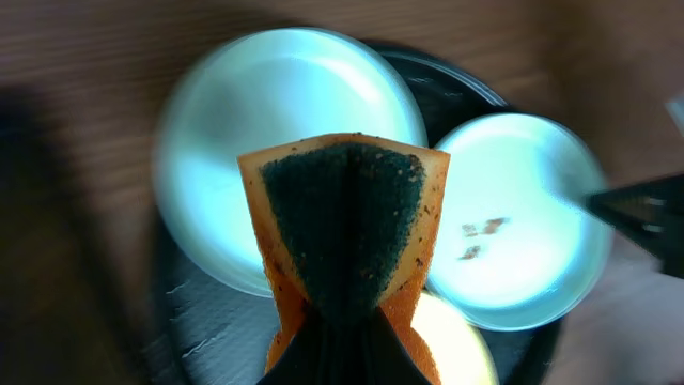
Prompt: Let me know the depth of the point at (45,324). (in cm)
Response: 21.9 centimetres from the camera.

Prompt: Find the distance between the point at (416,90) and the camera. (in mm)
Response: 301 millimetres.

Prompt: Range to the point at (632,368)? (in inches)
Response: Around 14.4 inches.

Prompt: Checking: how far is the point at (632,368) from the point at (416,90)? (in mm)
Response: Somewhere around 374 millimetres.

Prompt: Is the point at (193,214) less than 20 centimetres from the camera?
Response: no

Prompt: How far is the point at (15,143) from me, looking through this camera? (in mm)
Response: The depth is 219 millimetres.

